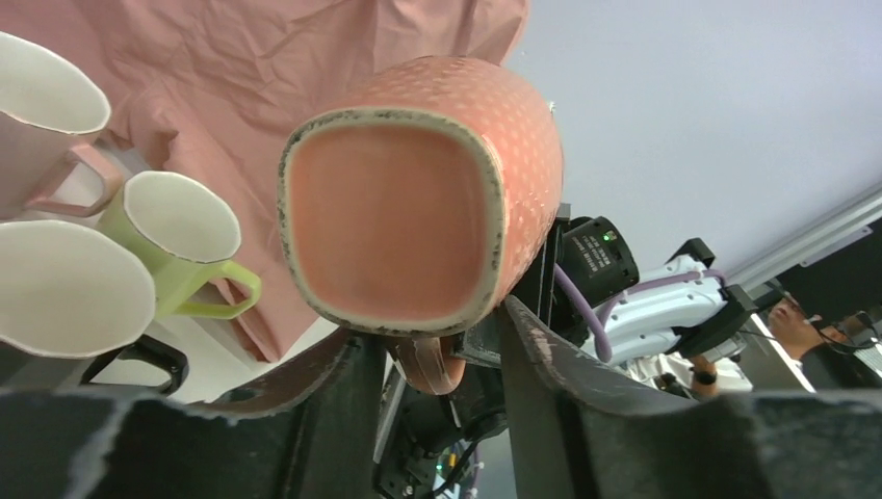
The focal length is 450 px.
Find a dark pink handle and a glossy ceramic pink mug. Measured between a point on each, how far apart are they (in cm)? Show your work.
Dark pink handle: at (83, 153), depth ≈ 29.8 cm
Glossy ceramic pink mug: at (420, 172), depth ≈ 9.0 cm
Difference in the image plane ≈ 24.4 cm
Depth difference = 29.8 - 9.0 = 20.8 cm
Straight-line distance = √(difference in the image plane² + depth difference²) = √(24.4² + 20.8²) = 32.1 cm
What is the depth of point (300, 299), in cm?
45.4
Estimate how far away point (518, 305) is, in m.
0.132
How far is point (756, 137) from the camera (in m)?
0.635
